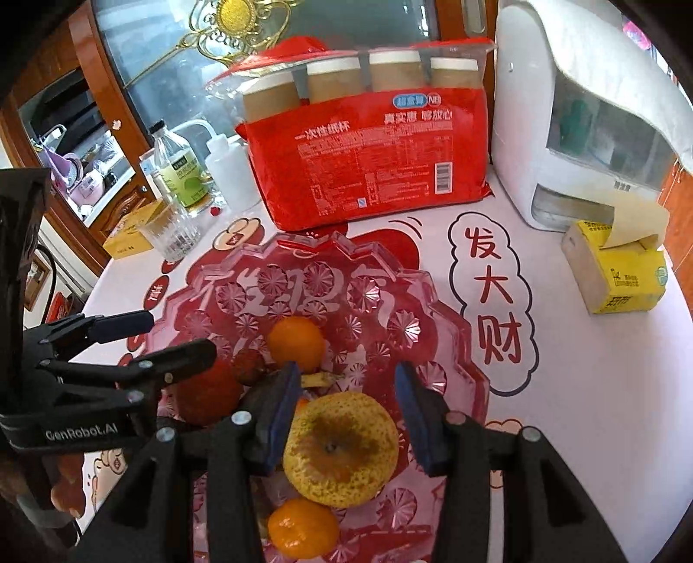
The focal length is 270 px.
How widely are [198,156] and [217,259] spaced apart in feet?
0.734

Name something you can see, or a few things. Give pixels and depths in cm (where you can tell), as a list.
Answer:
- small orange mandarin [303, 529]
- round orange tangerine [296, 343]: 19.1 cm
- mottled yellow citrus [342, 448]: 11.5 cm

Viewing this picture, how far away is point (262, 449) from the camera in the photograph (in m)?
0.066

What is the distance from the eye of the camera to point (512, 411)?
16.7cm

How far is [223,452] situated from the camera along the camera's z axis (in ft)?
0.190

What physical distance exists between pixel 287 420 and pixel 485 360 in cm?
17.7

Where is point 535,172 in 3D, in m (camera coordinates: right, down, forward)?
(0.194, -0.130, 0.198)

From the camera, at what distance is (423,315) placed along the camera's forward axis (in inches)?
6.64

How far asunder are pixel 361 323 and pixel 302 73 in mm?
250

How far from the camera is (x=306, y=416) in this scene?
12.9 cm

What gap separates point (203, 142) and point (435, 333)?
1.548ft

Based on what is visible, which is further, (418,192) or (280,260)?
(418,192)

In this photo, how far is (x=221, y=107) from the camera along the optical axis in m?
0.353

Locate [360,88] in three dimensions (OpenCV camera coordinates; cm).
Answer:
(1.2, -20.4, 19.8)

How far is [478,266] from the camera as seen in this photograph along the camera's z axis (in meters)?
0.248

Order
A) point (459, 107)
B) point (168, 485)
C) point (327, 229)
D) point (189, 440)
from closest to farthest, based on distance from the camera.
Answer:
1. point (168, 485)
2. point (189, 440)
3. point (459, 107)
4. point (327, 229)

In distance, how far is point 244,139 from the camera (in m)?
0.232

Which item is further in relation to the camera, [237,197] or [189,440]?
[237,197]
